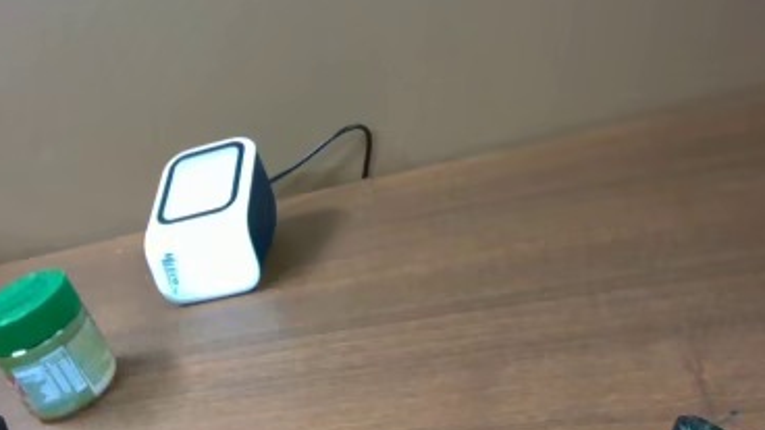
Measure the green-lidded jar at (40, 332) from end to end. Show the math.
True span ≈ 9.8 cm
Edge pixels: (8, 284), (87, 404)
Apparent span = √((87 - 8)² + (404 - 284)²) = 144 px
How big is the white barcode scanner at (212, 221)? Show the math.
True span ≈ 10.7 cm
Edge pixels: (146, 238), (275, 206)
Apparent span = √((275 - 146)² + (238 - 206)²) = 133 px
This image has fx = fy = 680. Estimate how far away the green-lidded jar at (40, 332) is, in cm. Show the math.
Depth = focal length × true span / apparent span = 680 × 9.8 / 144 = 46.3 cm
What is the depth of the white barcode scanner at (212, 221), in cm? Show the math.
Depth = focal length × true span / apparent span = 680 × 10.7 / 133 = 54.7 cm
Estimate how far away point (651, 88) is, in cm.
57.7
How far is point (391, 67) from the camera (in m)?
0.602
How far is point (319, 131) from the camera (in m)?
0.643
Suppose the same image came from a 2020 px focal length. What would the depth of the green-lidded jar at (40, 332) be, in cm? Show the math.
Depth = focal length × true span / apparent span = 2020 × 9.8 / 144 = 137.5 cm
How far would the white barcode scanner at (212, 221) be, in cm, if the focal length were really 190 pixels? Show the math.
Depth = focal length × true span / apparent span = 190 × 10.7 / 133 = 15.3 cm
